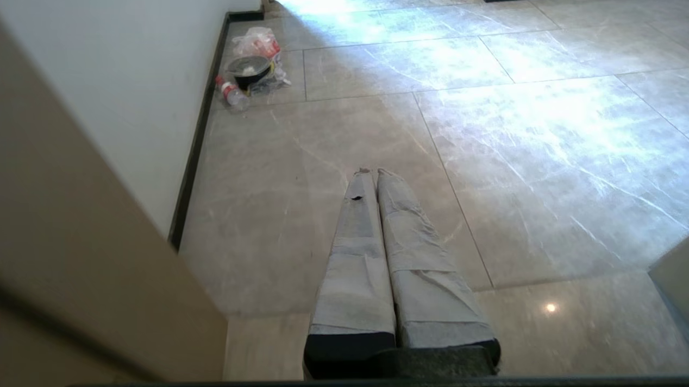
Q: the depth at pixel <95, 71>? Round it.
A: About 26 inches.
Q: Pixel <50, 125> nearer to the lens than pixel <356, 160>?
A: Yes.
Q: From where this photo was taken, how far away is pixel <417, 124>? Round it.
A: Approximately 48 inches.
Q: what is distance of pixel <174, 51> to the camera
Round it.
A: Maybe 42 inches.
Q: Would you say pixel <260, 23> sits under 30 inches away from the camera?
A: No.
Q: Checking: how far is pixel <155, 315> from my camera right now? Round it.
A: The camera is 17 inches from pixel <155, 315>.
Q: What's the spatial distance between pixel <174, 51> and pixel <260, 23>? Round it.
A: 34 inches
